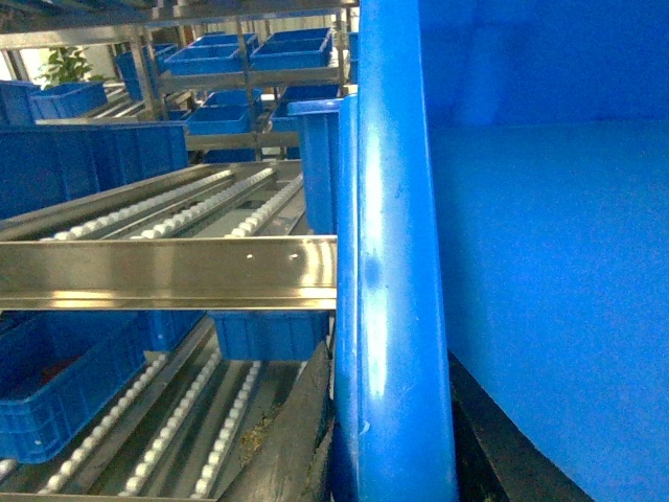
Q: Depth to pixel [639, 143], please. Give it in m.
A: about 0.267 m
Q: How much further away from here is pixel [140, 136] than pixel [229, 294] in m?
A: about 0.592 m
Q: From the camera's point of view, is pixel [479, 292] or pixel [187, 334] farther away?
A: pixel [187, 334]
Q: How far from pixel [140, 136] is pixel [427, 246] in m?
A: about 1.274 m
